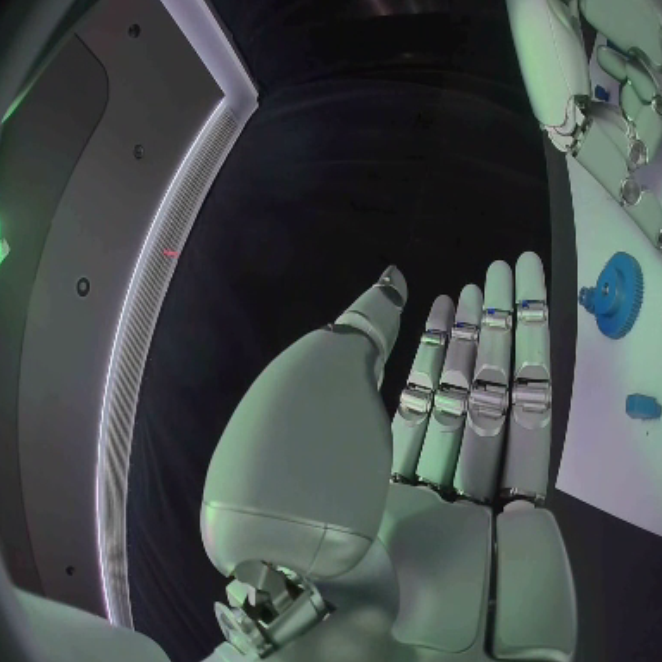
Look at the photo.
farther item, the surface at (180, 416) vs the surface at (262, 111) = surface at (262, 111)
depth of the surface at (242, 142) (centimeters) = 122.5
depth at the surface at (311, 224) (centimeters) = 81.7
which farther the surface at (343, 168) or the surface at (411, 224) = surface at (343, 168)
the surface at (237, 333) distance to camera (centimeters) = 84.3
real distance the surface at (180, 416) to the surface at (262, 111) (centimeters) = 145.9
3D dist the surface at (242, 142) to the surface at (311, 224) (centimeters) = 87.9
